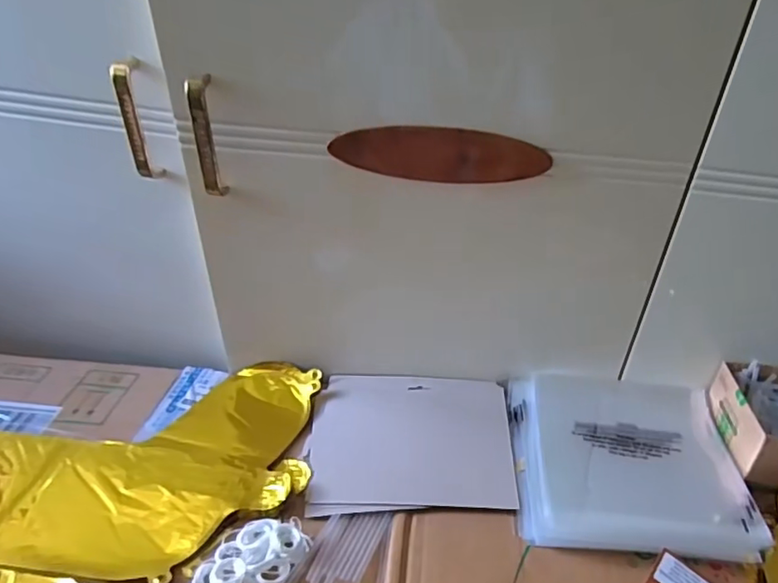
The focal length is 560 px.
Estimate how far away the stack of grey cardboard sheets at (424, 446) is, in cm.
57.7
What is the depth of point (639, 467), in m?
0.57
